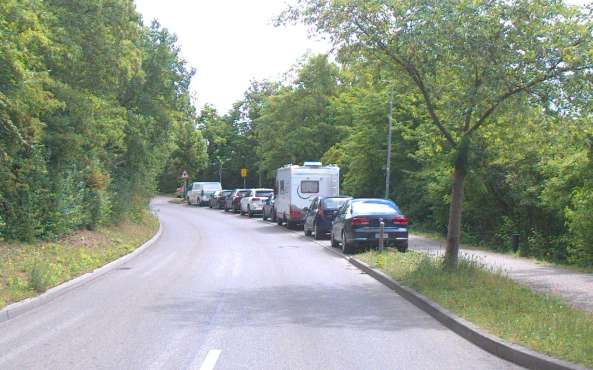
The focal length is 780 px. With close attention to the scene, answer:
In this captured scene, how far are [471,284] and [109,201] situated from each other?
1756cm

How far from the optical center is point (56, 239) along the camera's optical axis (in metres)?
19.5

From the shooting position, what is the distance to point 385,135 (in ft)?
126

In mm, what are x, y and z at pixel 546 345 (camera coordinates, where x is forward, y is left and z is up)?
(7382, -2405, -1469)

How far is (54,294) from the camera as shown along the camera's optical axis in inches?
469

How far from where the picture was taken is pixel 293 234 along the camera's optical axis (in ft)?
106

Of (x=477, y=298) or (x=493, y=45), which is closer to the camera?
(x=477, y=298)

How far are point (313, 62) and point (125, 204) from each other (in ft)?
111

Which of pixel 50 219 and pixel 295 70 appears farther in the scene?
pixel 295 70

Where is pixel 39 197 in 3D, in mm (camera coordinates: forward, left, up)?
(18185, 5945, -271)

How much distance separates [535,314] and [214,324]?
3943 millimetres

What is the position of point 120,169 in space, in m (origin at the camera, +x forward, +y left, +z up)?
(29.63, 6.63, 0.56)

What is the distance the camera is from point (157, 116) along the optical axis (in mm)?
28827

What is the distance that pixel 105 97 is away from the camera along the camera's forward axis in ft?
81.3

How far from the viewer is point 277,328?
30.9ft

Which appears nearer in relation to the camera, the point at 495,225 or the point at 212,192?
the point at 495,225

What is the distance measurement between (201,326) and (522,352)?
4094mm

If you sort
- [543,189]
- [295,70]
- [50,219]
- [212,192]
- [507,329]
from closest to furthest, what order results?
[507,329], [50,219], [543,189], [212,192], [295,70]

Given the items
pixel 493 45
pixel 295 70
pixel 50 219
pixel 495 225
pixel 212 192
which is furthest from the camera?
pixel 295 70

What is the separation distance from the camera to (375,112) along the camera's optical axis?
37.8 m

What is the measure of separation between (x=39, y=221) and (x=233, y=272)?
4.78m

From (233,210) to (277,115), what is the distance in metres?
10.4

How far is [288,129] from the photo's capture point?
60561 mm
